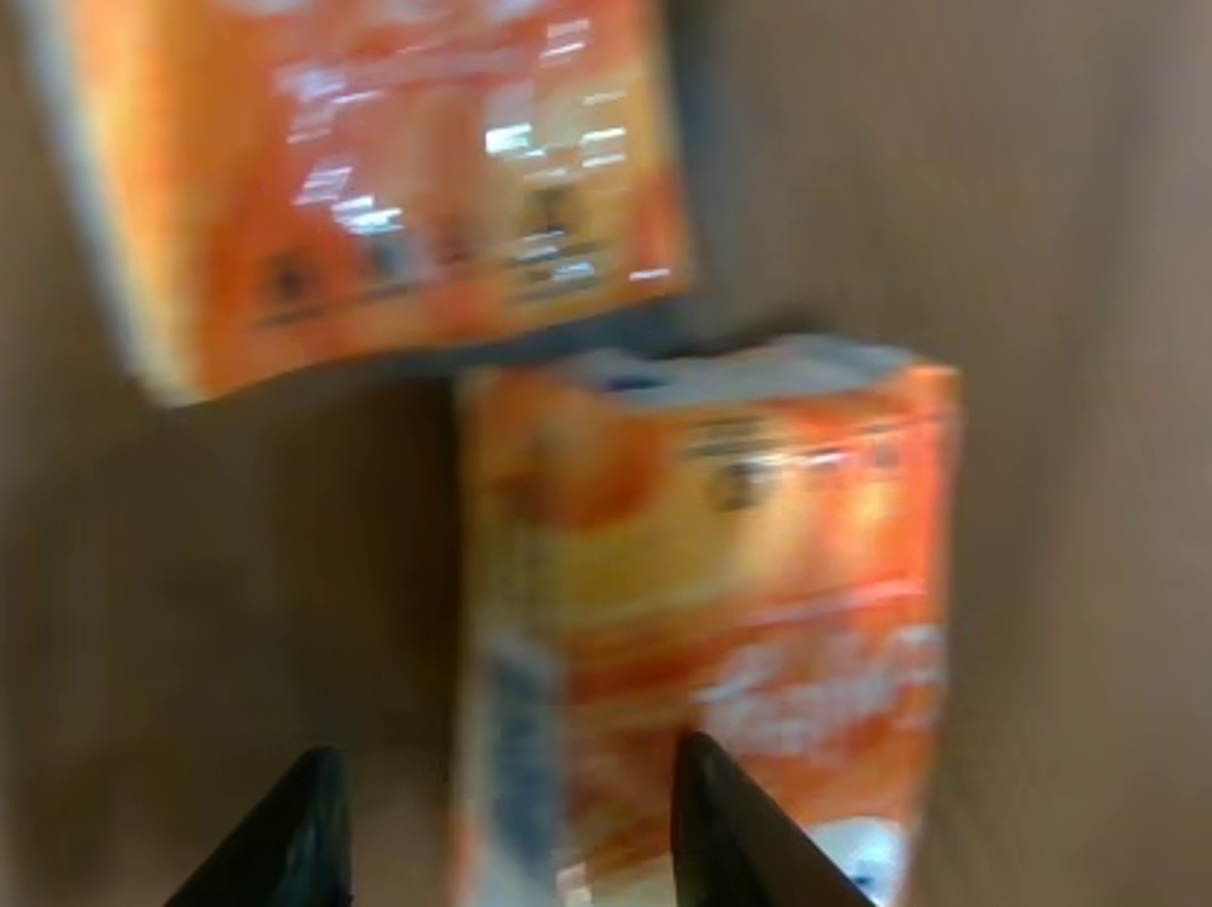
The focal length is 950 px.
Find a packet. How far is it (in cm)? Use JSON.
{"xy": [367, 127], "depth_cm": 7.5}
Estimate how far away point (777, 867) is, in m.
0.07
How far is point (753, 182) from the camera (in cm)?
12.8
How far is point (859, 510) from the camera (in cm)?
9.4
